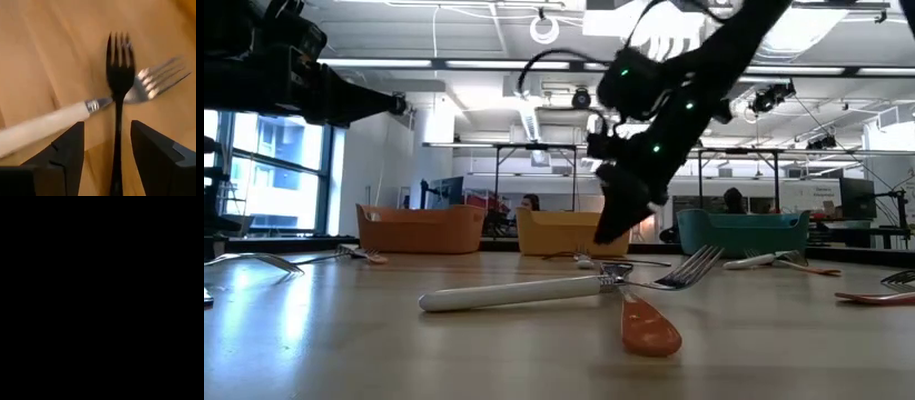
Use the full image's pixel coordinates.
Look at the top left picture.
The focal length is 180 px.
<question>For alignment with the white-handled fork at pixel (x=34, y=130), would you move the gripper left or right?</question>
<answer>Left for the white-handled fork at pixel (x=34, y=130).</answer>
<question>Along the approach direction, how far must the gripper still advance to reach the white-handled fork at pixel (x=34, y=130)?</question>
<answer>Still 1.3 cm.</answer>
